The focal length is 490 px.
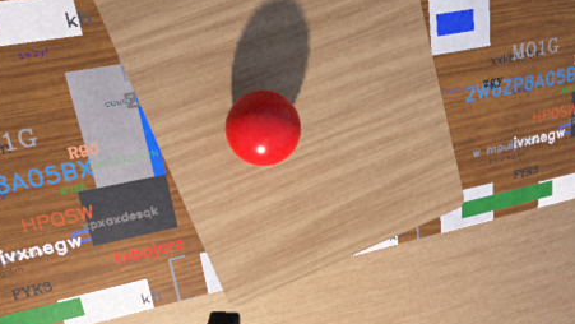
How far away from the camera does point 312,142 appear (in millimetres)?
480

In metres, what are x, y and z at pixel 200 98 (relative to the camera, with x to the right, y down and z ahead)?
(-0.078, -0.057, 0.445)

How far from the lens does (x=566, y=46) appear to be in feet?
1.71

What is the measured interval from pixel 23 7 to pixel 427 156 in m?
0.40

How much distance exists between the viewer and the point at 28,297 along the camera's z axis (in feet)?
1.50

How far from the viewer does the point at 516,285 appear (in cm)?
169.4

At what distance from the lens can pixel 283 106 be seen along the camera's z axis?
1.341 ft

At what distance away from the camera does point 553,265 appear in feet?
5.62

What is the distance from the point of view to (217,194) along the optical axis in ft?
1.55

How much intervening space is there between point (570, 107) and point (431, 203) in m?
0.20

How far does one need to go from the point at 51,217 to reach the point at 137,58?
0.16m

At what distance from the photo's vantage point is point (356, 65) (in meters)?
0.47

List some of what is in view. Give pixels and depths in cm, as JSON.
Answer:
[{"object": "ball", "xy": [263, 128], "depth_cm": 39.8}]

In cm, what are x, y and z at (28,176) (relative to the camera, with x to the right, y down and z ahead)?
(-22.2, 1.3, 42.9)
